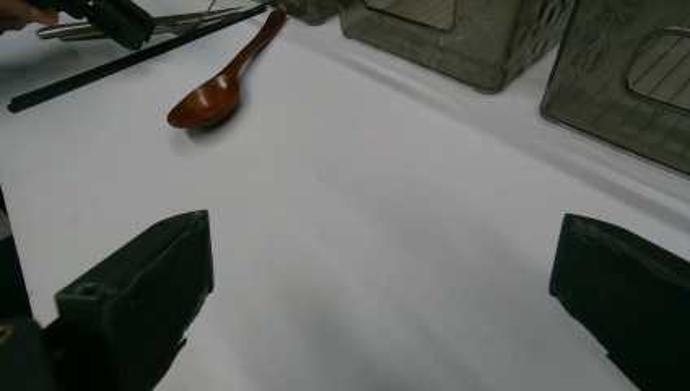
Query: Estimate depth: pixel (223, 35). Report lengths in inches. Answer in JSON.
Result: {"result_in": 13.0}
Query: Say the depth of pixel (78, 57). Report lengths in inches. Answer in JSON.
Result: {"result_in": 13.8}
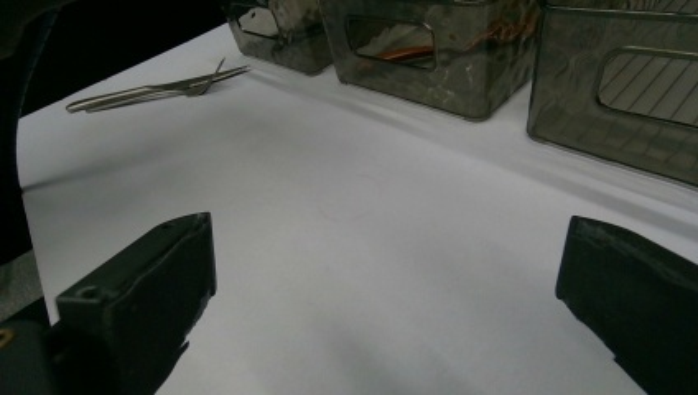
Query: Estimate depth: pixel (224, 274). Report lengths in inches. Answer in JSON.
Result: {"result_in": 7.8}
Query: Say the depth of pixel (611, 165). Report lengths in inches. Answer in JSON.
Result: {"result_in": 7.3}
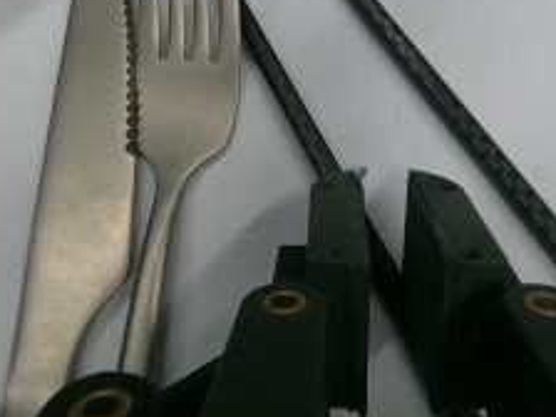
Query: Estimate depth: pixel (117, 259). Report lengths in inches. Answer in JSON.
Result: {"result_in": 4.7}
Query: Say the depth of pixel (222, 55). Report lengths in inches. Answer in JSON.
Result: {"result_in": 5.1}
